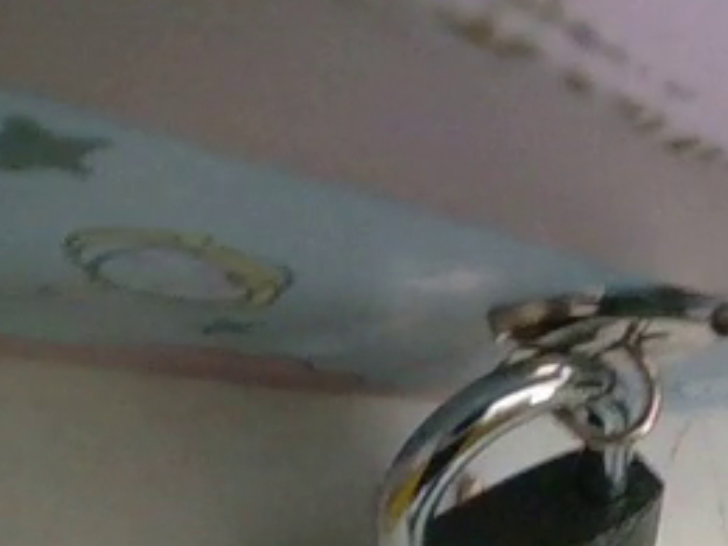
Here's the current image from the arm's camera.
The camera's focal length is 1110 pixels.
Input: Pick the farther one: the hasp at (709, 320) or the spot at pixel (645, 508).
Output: spot at pixel (645, 508)
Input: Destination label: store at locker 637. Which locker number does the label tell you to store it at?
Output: The label says locker 637.
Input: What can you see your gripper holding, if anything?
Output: Nothing; no gripper is in view
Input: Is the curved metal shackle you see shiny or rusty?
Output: Shiny
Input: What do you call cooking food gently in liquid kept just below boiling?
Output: Simmering
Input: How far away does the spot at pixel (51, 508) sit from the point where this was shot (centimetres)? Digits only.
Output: 10.6
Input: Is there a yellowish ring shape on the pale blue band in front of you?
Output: Yes, there is
